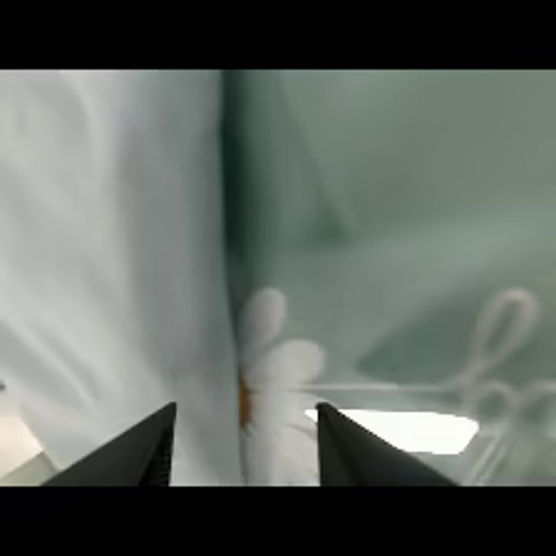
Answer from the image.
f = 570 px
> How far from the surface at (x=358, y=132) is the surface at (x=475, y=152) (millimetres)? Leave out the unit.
29
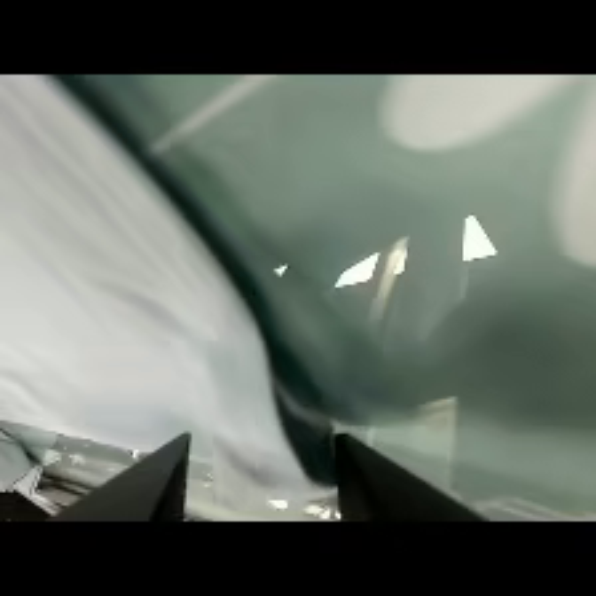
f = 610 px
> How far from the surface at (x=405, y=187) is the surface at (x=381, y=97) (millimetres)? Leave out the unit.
19
